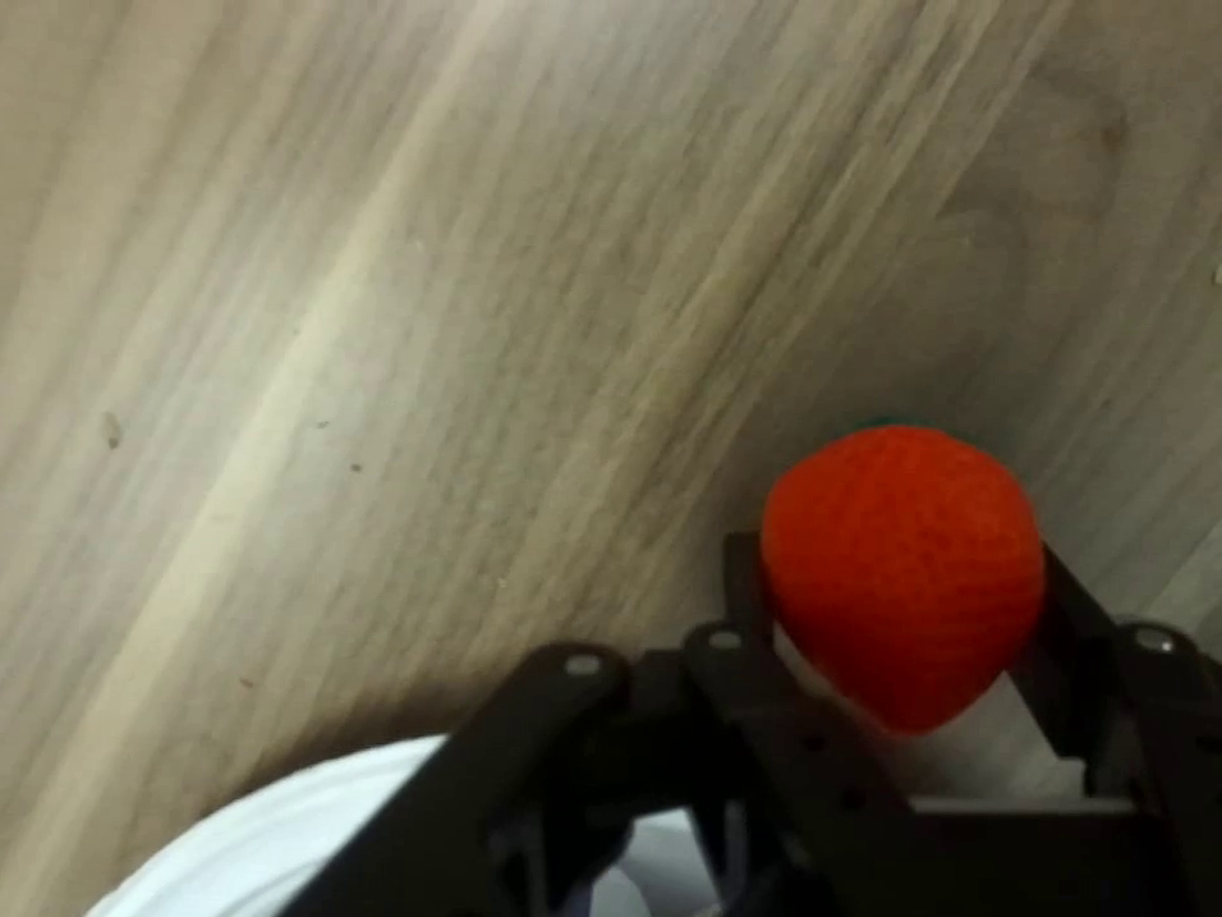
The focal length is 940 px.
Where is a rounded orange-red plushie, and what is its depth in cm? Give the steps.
Location: (900, 539)
Edges: (803, 460), (1008, 665)
Apparent size = sqrt((1008 - 803)^2 + (665 - 460)^2) = 290 px
True size ≈ 4.5 cm
Distance from the camera = focal length * true size / apparent size = 940 * 4.5 / 290 = 14.6 cm
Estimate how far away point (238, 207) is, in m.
0.152
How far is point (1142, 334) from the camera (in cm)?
16.3
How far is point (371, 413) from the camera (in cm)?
16.2
